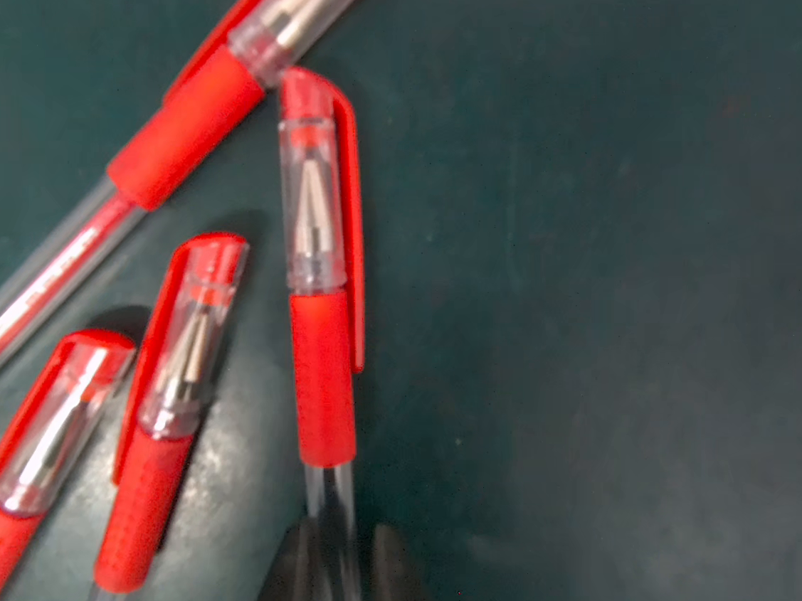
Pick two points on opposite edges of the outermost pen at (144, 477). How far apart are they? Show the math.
Actual size ≈ 1.2 cm
Edges: (115, 470), (178, 487)
Apparent size = √((178 − 115)² + (487 − 470)²) = 65 px
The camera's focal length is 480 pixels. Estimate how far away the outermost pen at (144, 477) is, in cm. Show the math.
Depth = focal length × actual size / apparent size = 480 × 1.2 / 65 = 8.9 cm
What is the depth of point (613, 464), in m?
0.095
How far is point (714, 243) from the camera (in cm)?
9.1
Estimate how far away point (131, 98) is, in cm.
9.2
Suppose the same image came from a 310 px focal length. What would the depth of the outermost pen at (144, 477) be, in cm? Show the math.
Depth = focal length × actual size / apparent size = 310 × 1.2 / 65 = 5.7 cm
